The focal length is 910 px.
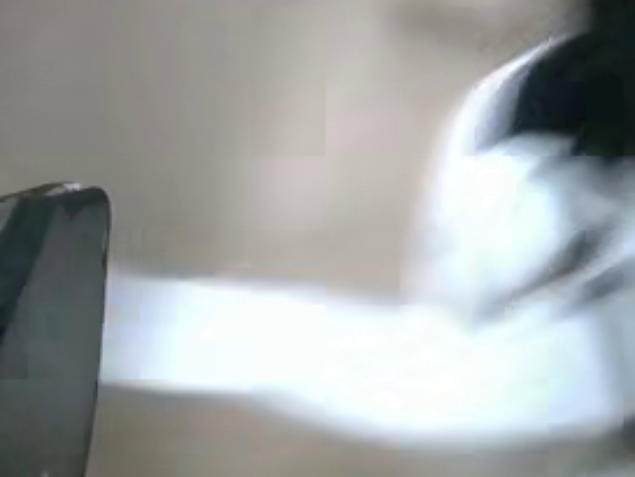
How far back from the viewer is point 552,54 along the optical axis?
214 mm

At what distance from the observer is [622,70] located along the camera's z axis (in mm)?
203

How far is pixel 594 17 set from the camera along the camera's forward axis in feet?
0.681

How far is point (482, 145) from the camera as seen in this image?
0.693 feet

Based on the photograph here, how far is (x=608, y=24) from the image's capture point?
0.206 metres

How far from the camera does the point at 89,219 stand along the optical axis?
3.67 inches

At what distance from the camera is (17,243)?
74 millimetres

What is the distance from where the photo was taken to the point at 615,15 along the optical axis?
206 millimetres
